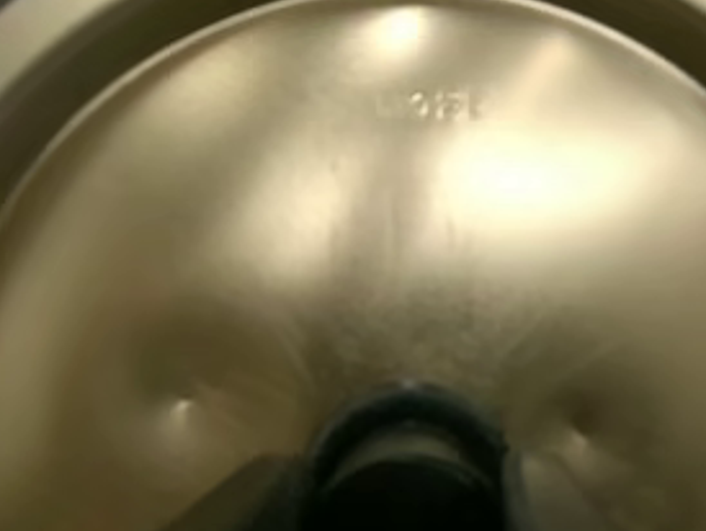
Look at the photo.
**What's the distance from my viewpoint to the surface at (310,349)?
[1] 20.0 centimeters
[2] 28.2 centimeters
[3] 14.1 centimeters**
[3]

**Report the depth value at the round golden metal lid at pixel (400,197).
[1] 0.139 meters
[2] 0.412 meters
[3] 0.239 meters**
[1]

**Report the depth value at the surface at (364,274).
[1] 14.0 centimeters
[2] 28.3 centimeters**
[1]

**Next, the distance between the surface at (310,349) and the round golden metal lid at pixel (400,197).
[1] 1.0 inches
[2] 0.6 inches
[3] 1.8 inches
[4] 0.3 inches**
[1]

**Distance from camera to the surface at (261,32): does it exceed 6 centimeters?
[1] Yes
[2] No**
[1]

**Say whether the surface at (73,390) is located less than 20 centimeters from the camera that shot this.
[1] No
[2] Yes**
[2]

